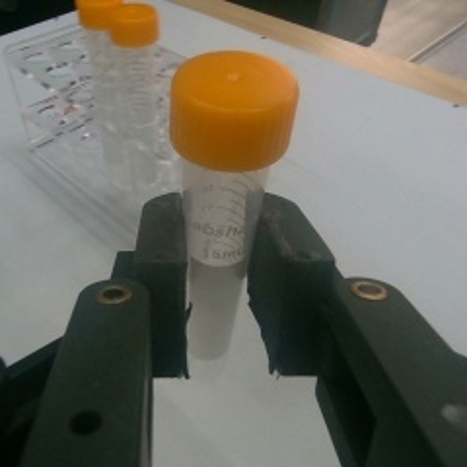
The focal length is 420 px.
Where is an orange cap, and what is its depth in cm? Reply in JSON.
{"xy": [234, 98], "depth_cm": 5.5}
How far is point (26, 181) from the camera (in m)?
0.285
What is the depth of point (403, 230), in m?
0.258
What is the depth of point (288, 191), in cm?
28.2
